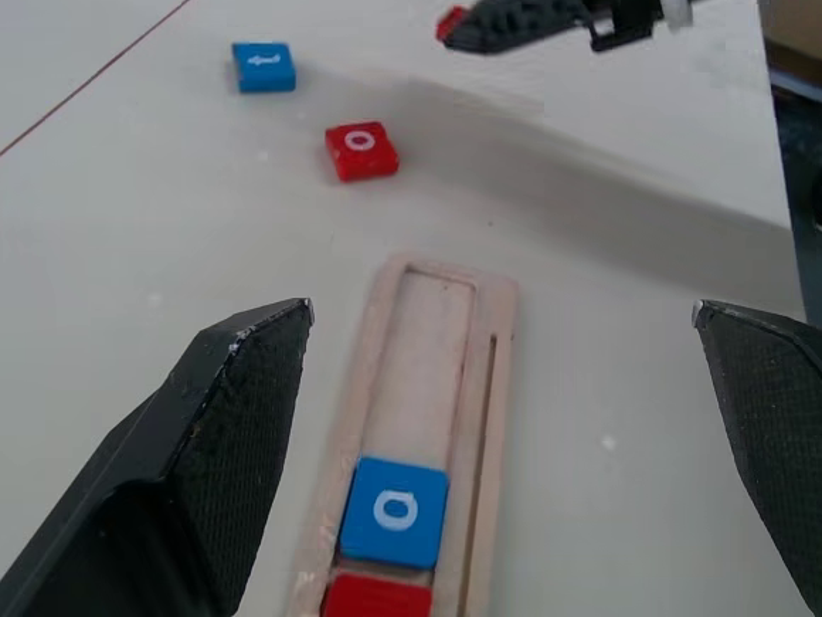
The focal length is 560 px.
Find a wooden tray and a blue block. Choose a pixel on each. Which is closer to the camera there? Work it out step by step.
Wooden tray: at (430, 379), depth ≈ 20.9 cm
Blue block: at (398, 499), depth ≈ 18.0 cm
Depths: 18.0 < 20.9
Closer: blue block
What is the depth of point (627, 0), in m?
0.238
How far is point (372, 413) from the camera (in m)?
0.197
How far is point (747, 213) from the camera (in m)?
0.311
